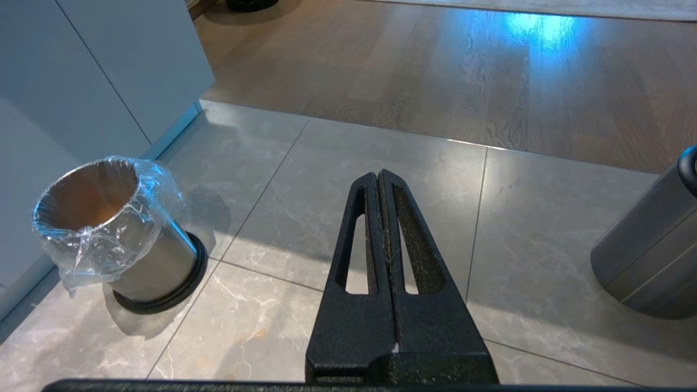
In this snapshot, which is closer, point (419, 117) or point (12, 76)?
point (12, 76)

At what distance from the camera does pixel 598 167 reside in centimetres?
92.3

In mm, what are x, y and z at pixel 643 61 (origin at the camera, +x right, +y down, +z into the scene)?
(1034, -496, 1228)

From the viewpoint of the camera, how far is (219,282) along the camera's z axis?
0.784m

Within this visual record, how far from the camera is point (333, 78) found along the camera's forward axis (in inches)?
49.17

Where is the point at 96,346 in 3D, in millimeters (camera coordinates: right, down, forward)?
(-527, 298, 709)

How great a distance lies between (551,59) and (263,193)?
3.713 feet

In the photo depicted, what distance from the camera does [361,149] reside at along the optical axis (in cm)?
101.9

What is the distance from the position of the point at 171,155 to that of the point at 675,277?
1.219m

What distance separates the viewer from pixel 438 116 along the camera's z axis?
109.5cm

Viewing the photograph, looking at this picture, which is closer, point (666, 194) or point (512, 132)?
point (666, 194)

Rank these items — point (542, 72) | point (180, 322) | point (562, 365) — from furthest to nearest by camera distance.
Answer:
1. point (542, 72)
2. point (180, 322)
3. point (562, 365)

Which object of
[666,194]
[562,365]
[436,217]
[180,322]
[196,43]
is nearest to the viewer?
[666,194]

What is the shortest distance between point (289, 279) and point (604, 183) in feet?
2.694

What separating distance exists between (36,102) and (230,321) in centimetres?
58.3

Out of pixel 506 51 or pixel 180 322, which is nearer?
pixel 180 322

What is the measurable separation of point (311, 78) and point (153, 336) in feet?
3.077

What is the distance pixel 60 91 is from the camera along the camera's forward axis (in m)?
0.713

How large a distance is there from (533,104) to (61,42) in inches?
48.77

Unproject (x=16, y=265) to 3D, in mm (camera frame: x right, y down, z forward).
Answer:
(-702, 134, 718)

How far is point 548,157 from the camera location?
3.138 feet

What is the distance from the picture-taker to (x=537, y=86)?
1.164 meters

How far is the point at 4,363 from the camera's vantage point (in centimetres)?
69.7
